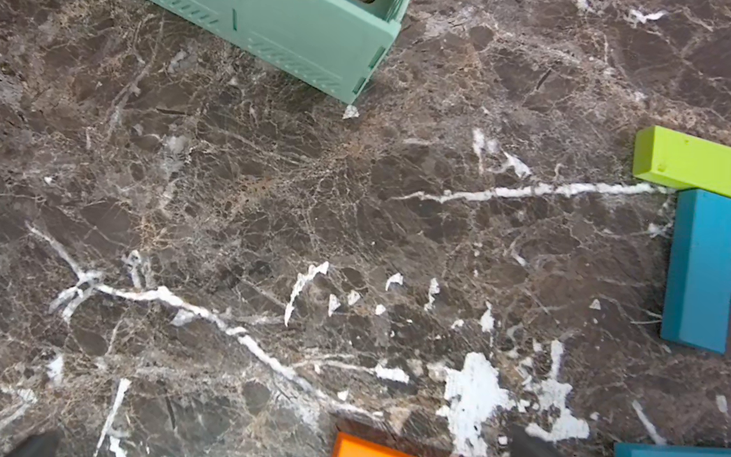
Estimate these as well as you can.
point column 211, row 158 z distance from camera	10.8 inches
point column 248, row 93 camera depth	11.1 inches
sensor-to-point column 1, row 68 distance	9.6 inches
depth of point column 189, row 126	10.7 inches
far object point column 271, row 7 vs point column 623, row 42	Point column 623, row 42
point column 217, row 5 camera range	9.7 inches
